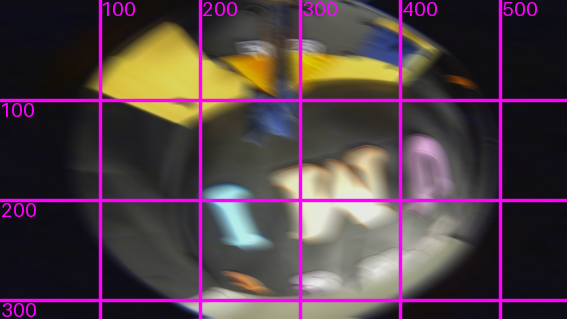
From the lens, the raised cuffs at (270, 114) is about 14.0 cm away.
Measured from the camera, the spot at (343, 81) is 54.9 cm away.
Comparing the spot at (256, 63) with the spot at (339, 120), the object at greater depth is the spot at (339, 120).
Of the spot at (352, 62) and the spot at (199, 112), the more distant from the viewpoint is the spot at (199, 112).
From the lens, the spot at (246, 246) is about 51.0 cm away.
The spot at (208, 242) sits 53.2 cm from the camera.
